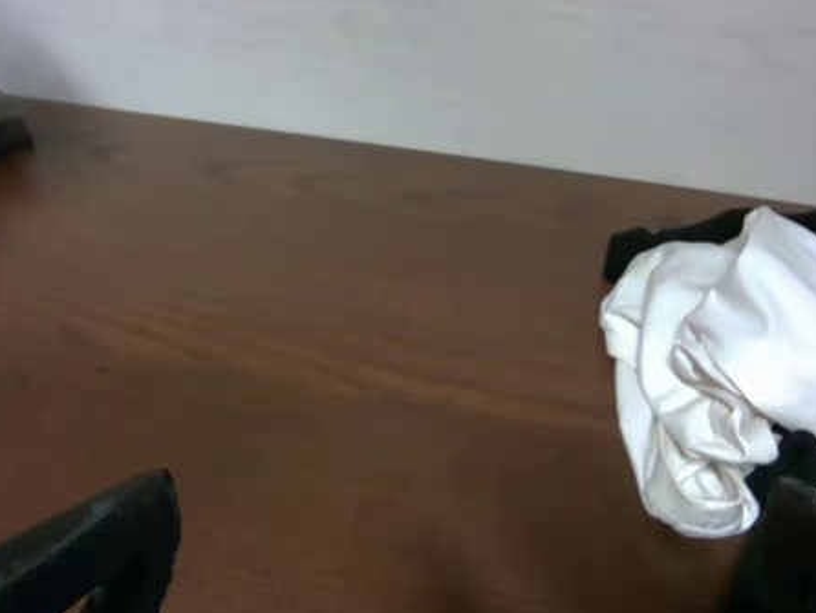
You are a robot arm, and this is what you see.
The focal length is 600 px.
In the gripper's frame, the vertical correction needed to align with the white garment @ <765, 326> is 2 inches down.
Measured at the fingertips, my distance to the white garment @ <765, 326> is 9 inches.
